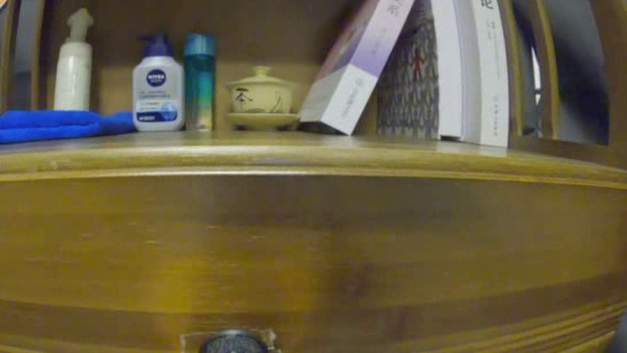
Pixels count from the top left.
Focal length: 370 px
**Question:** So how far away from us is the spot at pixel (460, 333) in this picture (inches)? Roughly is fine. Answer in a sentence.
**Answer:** From the viewpoint of this photo, the spot at pixel (460, 333) is 6 inches away.

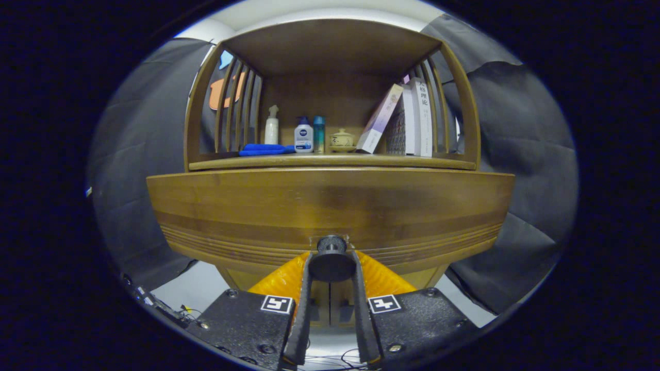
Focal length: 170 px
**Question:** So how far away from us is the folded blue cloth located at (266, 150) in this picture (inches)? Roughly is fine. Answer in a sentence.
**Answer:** From the viewpoint of this photo, the folded blue cloth located at (266, 150) is 16 inches away.

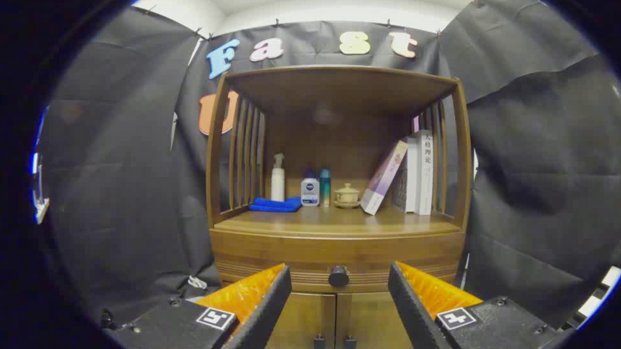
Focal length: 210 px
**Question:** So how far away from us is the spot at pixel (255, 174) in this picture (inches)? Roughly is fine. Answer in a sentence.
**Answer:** From the viewpoint of this photo, the spot at pixel (255, 174) is 26 inches away.

